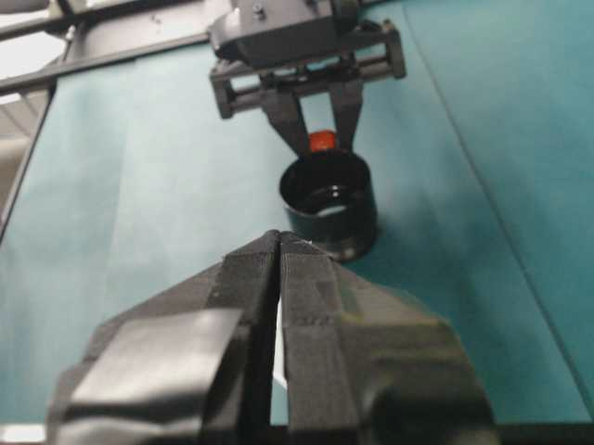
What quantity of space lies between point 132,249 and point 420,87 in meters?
0.34

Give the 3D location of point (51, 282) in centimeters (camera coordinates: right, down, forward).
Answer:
(-23.1, 3.0, 51.9)

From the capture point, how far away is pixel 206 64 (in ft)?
2.43

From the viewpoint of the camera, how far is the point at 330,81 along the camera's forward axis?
1.398 ft

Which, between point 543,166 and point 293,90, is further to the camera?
point 543,166

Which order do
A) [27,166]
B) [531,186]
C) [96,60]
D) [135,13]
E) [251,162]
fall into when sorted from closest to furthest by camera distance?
1. [531,186]
2. [251,162]
3. [27,166]
4. [96,60]
5. [135,13]

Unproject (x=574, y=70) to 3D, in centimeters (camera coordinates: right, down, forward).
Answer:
(27.1, -18.3, 58.7)

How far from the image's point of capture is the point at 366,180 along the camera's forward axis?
0.43 meters

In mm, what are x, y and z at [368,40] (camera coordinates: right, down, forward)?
(41, -142, 391)

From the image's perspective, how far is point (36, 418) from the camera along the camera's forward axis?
0.42m

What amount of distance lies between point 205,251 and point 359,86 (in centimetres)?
19.3

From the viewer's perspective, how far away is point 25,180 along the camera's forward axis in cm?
63.8

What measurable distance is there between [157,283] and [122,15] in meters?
0.60

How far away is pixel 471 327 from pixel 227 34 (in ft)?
0.84

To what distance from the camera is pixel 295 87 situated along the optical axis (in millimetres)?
430

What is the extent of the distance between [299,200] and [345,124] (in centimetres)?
7.0

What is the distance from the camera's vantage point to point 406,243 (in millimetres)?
470

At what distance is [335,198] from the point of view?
469 mm

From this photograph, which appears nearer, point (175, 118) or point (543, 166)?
point (543, 166)

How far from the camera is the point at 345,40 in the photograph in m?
0.38

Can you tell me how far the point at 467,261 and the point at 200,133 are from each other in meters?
0.33

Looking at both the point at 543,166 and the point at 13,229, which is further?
the point at 13,229

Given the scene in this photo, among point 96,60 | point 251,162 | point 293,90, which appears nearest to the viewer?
point 293,90
